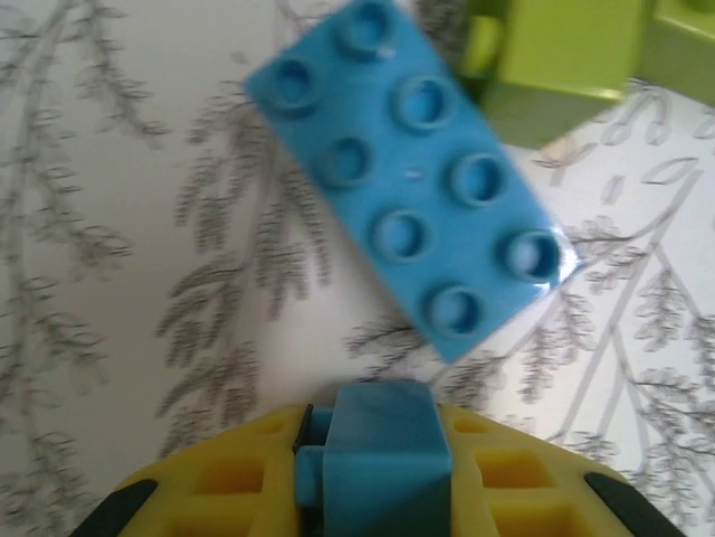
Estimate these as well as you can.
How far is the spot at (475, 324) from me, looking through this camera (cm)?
I'd estimate 7.7 centimeters.

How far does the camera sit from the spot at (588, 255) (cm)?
About 9.6 centimeters from the camera.

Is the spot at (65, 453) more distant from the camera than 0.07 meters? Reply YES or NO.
YES

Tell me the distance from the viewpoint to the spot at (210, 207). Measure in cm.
Depth: 9.7 centimeters.

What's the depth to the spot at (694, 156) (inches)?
The camera is 3.7 inches from the spot at (694, 156).

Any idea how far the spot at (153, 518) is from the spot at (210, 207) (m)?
Approximately 0.063 meters.

